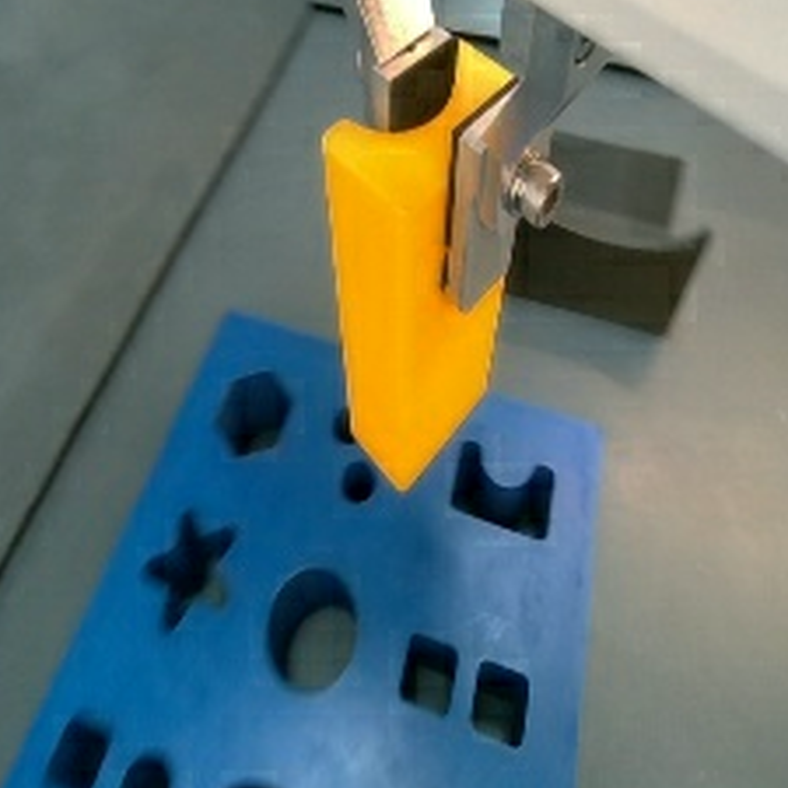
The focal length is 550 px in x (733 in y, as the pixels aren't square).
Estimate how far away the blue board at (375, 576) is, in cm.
26.9
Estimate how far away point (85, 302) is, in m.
0.36
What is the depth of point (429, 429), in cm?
18.5
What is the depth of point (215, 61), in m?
0.45
